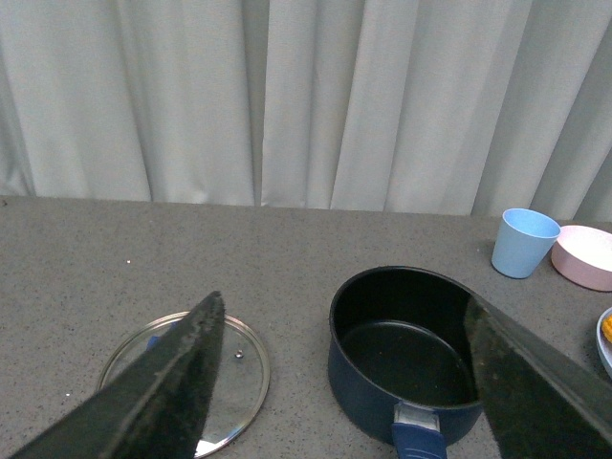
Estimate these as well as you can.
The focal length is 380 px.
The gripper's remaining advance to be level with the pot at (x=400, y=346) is 234 mm.
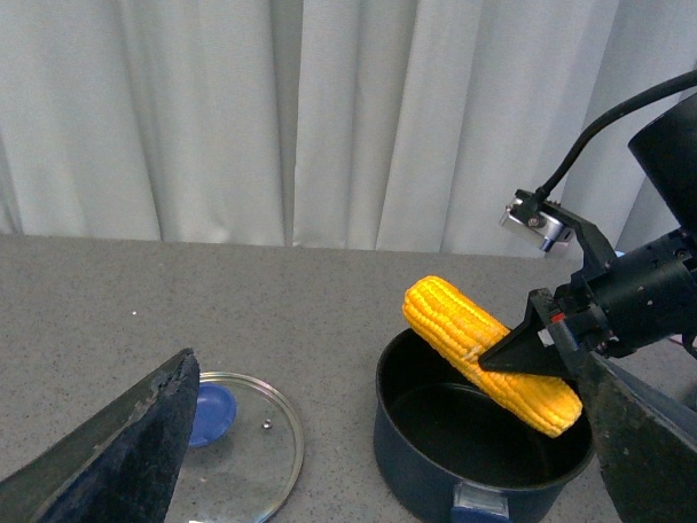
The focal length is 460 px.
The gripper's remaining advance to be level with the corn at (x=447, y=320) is 205 mm.
